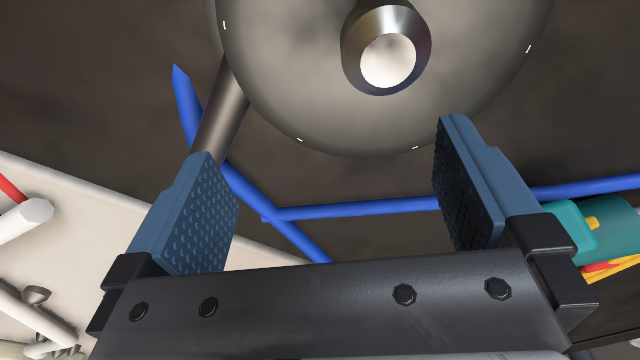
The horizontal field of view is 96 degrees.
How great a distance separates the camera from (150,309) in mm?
68

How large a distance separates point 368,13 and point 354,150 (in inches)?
3.96

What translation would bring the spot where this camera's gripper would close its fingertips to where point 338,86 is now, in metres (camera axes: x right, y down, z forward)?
(0.009, -0.052, 0.048)

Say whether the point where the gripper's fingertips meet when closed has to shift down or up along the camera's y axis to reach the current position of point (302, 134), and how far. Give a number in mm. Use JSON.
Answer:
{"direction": "up", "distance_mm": 27}

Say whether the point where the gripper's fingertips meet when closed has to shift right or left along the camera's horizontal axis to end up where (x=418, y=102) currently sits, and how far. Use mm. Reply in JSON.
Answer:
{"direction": "right", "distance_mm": 61}

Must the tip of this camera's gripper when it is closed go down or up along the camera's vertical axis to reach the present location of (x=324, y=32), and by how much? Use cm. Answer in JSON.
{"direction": "up", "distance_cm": 7.4}

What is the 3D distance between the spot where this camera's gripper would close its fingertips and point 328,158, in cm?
14.0

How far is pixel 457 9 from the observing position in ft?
0.486

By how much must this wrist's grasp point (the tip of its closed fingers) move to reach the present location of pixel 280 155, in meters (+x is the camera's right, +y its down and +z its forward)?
(-0.039, -0.017, 0.138)

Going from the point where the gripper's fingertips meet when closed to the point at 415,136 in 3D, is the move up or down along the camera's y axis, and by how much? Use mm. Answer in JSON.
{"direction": "up", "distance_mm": 25}

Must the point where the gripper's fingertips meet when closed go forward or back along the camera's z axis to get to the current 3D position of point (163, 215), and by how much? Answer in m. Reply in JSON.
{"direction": "back", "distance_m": 0.032}

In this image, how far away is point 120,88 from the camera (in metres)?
0.225

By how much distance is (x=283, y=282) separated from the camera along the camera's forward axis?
6.6 cm

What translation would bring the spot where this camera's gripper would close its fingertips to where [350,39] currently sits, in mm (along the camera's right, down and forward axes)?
(12, -61, 5)

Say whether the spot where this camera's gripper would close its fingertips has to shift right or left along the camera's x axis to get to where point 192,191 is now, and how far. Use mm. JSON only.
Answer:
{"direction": "left", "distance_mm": 51}

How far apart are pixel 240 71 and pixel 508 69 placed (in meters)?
0.160

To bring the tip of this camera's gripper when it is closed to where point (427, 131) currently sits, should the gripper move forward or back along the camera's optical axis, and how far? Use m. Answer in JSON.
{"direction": "forward", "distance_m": 0.070}

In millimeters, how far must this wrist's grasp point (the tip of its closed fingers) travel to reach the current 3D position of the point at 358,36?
63

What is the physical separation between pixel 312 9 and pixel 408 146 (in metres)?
0.113

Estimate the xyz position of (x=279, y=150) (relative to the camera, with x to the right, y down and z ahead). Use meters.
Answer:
(-0.037, -0.027, 0.265)
